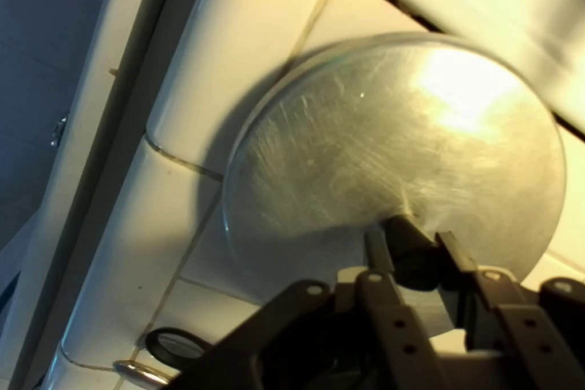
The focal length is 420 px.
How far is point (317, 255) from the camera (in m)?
0.19
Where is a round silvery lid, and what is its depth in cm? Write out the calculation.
Location: (400, 127)
Edge pixels: (225, 175), (561, 148)
Apparent span = √((561 - 225)² + (175 - 148)²) = 337 px
Physical span ≈ 14.0 cm
Depth = focal length · physical span / apparent span = 420 · 14.0 / 337 = 17.4 cm
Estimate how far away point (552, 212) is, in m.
0.19
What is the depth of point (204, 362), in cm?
9.1
